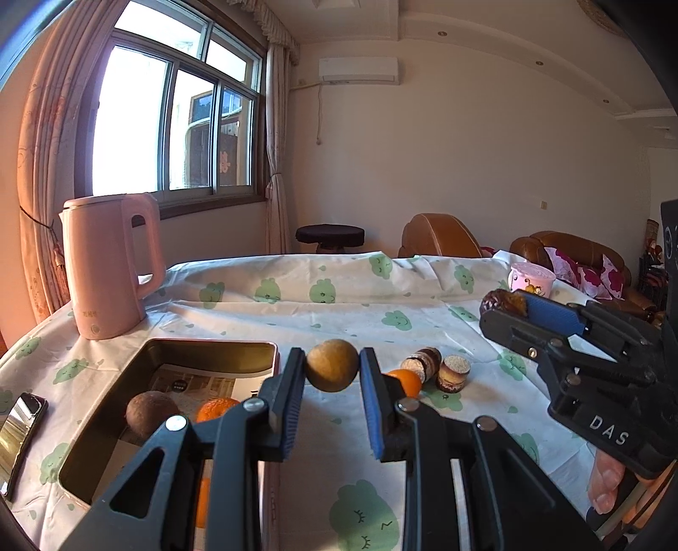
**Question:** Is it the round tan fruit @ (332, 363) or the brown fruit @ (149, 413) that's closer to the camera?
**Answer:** the round tan fruit

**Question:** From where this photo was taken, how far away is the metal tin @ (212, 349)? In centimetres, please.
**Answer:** 24.1 centimetres

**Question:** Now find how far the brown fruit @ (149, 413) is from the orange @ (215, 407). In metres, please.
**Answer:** 0.055 metres

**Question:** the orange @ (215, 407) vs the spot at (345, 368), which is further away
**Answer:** the orange @ (215, 407)

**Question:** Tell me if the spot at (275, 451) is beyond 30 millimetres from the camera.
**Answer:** yep

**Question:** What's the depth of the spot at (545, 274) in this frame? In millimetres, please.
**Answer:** 380 millimetres

